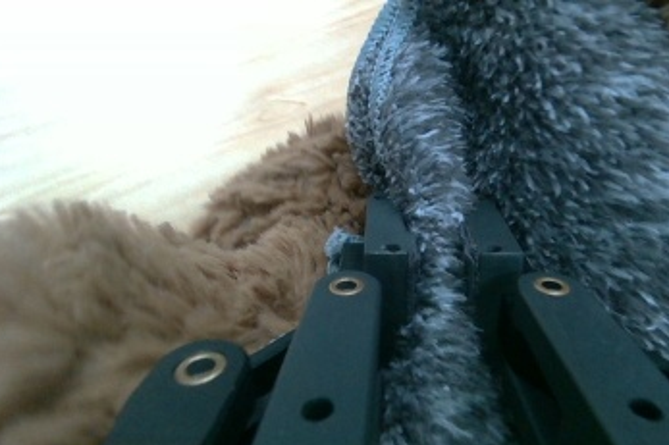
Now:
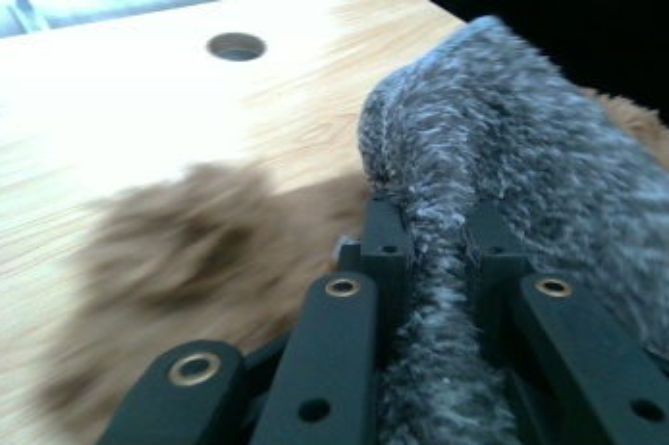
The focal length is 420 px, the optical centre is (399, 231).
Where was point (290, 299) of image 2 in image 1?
hidden
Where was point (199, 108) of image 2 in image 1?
[249, 44]
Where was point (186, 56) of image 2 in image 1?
out of view
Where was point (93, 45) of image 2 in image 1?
out of view
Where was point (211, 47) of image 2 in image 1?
out of view
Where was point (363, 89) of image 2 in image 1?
hidden
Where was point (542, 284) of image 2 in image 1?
on the gripper
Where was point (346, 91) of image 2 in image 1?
hidden
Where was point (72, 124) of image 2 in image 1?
[114, 53]
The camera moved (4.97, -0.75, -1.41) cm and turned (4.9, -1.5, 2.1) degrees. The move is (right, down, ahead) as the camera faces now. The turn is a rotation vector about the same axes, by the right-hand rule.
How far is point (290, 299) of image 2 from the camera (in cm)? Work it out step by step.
In image 1: hidden, so can't triangulate
Estimated depth ≈ 21.9 cm
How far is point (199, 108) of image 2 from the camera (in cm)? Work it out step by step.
In image 1: (249, 44)
Lens distortion: small
Without the rotation = (249, 44) rotated by (-4.9, 1.5, -2.1) degrees = (260, 92)
Disparity in x = 260 - 199 = 61 px
Pixels from centre = 260 - 399 = -139 px
Depth = (focal length × move right - pixels from centre × move ahead) / disparity = (420 × 4.97 - (-139) × (-1.41)) / 61 = (2087.4 - 195.99) / 61 = 1891.41 / 61 = 31.0 cm
